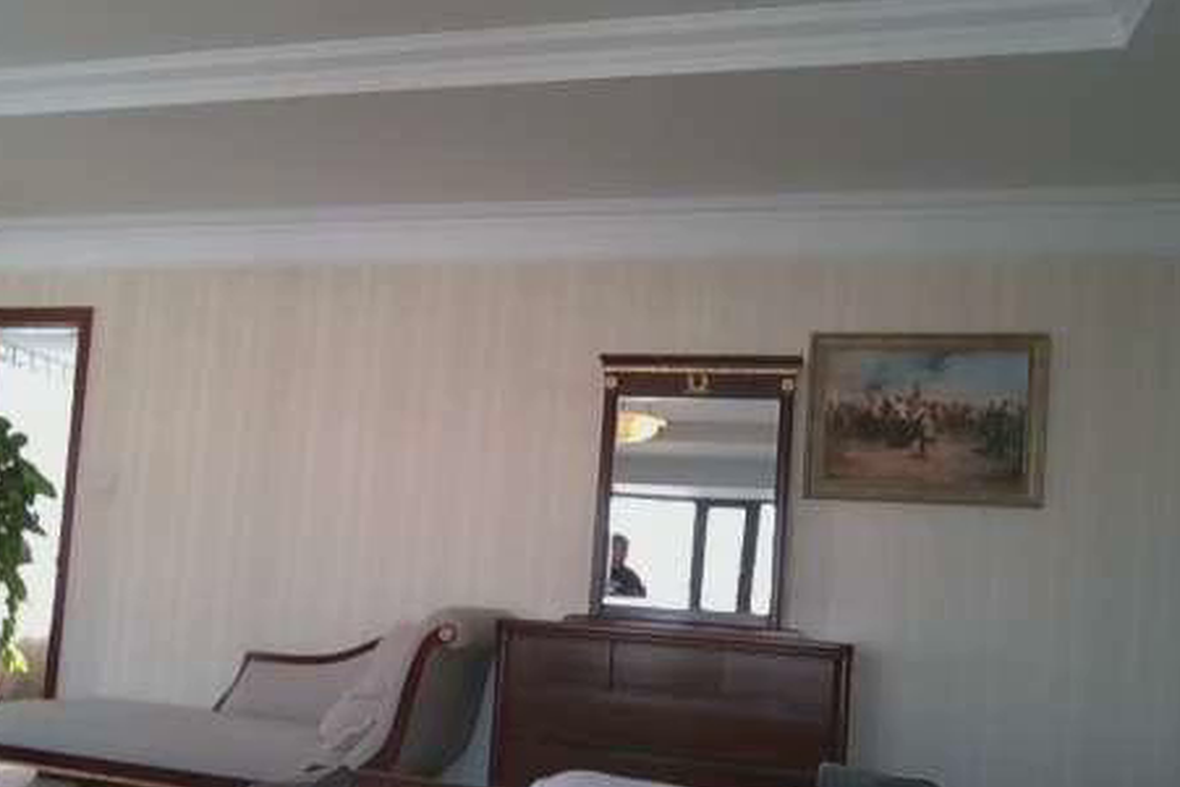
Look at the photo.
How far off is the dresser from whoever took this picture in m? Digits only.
3.30
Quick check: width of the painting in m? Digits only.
0.79
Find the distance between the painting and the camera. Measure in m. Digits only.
3.61
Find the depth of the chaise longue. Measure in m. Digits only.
3.84
